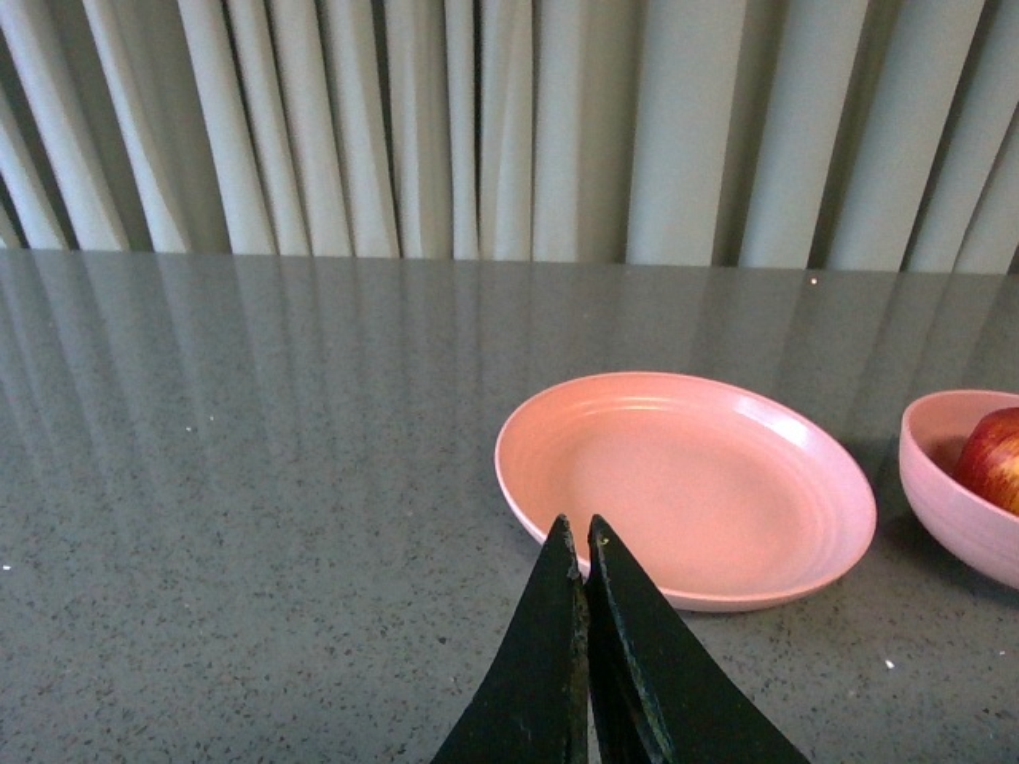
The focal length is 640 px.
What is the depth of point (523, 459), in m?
0.359
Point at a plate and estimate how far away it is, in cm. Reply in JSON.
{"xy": [685, 479], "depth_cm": 36.7}
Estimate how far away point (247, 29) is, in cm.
60.1
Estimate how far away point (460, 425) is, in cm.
42.4
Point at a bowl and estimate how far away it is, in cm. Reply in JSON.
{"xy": [956, 495], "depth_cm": 27.8}
